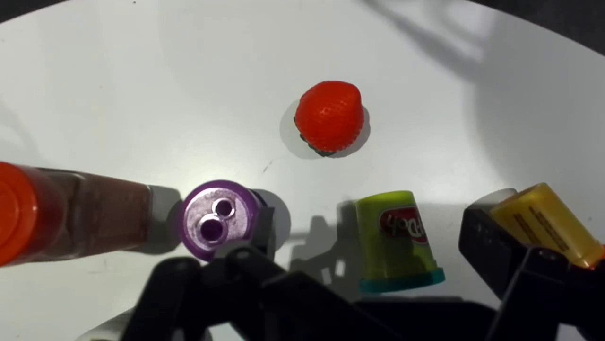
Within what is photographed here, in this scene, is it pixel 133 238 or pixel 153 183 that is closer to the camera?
pixel 133 238

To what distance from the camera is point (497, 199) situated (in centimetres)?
24.4

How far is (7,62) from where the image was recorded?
0.26 m

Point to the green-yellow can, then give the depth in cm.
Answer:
(395,227), 20.6 cm

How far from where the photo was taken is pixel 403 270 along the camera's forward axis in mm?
198

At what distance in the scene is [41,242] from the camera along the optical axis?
142mm

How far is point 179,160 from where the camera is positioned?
0.25 m

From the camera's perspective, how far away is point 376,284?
202mm

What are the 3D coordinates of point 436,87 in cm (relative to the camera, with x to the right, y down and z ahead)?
(9.6, -6.1, 25.2)

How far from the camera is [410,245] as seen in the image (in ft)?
0.66

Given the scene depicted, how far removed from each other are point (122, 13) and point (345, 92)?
0.603 ft

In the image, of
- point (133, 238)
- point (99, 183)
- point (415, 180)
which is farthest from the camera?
point (415, 180)

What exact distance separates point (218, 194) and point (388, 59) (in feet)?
0.52

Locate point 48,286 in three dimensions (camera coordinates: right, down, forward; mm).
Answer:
(-174, 78, 237)

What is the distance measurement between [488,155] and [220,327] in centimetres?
22.1

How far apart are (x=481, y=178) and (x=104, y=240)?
0.792 ft

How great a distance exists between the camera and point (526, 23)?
255mm

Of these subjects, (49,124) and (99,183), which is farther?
(49,124)
